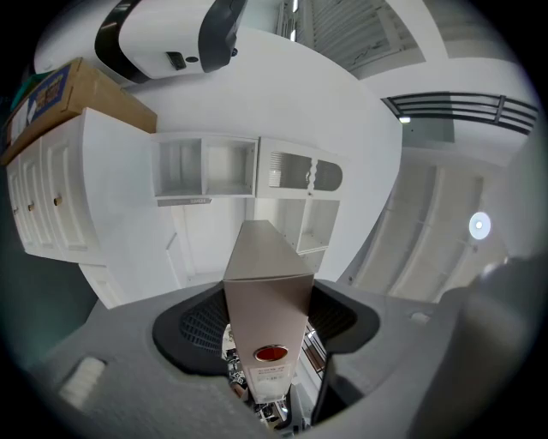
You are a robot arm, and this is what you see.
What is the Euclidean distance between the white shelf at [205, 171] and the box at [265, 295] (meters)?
0.657 meters.
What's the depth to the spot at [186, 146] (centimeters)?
61.6 centimeters.
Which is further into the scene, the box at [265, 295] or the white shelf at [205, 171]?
The white shelf.
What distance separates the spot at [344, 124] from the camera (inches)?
36.5 inches.
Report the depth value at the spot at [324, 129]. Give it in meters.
0.884 meters.
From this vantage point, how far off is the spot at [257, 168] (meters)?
0.607 meters.
